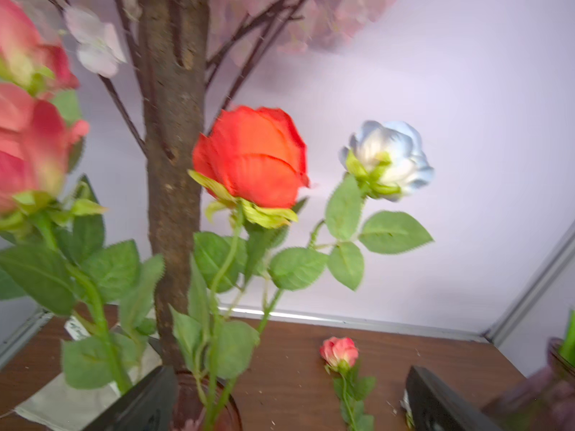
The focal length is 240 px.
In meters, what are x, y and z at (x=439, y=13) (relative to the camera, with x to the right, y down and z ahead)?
(0.246, -0.303, 0.413)

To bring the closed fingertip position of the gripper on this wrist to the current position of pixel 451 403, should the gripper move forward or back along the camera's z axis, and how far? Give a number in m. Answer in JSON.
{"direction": "back", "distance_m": 0.025}

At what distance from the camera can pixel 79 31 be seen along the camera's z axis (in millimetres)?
189

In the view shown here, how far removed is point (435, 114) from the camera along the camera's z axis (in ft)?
1.560

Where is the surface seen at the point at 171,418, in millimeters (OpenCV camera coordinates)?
(-43, 70, 84)

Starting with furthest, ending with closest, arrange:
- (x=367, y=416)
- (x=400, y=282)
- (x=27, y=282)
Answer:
(x=400, y=282), (x=367, y=416), (x=27, y=282)

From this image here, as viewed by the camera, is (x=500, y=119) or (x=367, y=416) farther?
(x=500, y=119)

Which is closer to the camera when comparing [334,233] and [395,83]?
[334,233]

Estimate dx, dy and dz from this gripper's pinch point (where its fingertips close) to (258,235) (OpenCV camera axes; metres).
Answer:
(-0.021, -0.042, 0.086)

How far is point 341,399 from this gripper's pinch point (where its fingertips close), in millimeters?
440

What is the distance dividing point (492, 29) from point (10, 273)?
660 mm

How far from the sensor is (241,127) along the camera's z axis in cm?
14.9

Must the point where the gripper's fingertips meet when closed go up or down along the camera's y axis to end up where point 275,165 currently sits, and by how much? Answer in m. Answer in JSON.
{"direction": "up", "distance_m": 0.087}

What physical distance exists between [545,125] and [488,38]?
227 mm

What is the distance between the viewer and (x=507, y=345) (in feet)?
2.300

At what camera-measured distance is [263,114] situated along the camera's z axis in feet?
0.495

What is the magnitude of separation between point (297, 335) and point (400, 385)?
0.780 ft

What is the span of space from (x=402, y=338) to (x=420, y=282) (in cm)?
14.7

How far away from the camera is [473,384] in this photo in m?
0.543

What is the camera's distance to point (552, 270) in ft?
2.093

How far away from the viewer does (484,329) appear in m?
0.728

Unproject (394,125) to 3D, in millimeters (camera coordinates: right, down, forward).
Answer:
(93, -73, 216)

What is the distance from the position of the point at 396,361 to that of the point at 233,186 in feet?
1.940

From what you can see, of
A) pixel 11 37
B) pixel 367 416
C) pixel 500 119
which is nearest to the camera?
pixel 11 37

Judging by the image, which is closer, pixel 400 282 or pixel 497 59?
pixel 497 59

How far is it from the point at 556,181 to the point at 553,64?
248 millimetres

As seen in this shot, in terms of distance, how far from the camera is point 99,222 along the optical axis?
16.5 cm
